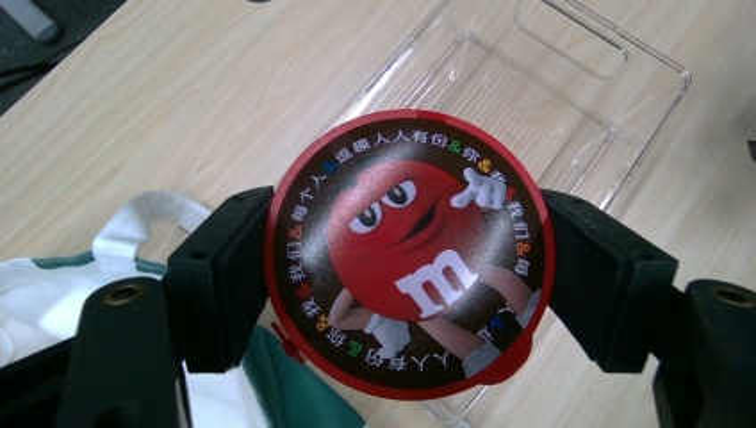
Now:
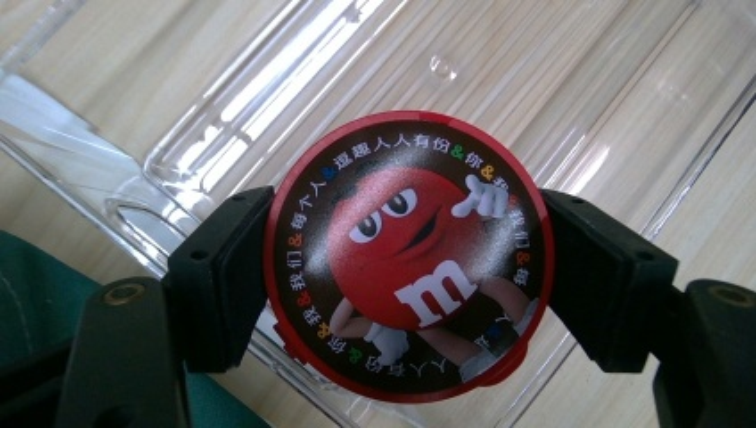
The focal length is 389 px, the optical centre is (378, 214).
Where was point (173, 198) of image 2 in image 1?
hidden
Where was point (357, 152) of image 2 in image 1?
moved
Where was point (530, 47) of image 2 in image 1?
hidden
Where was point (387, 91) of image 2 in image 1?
hidden
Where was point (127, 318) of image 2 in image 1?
on the gripper
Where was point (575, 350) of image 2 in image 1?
[549, 370]
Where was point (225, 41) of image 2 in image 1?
hidden
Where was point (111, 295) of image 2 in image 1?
on the gripper
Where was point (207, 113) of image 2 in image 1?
hidden
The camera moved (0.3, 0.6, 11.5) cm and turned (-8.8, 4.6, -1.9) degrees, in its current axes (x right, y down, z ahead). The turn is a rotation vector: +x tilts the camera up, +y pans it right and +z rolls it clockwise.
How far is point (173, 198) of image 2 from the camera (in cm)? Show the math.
In image 1: hidden, so can't triangulate
Estimated depth ≈ 17.3 cm
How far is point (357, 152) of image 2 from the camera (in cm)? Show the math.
In image 1: it moved, so can't triangulate
Estimated depth ≈ 8.8 cm
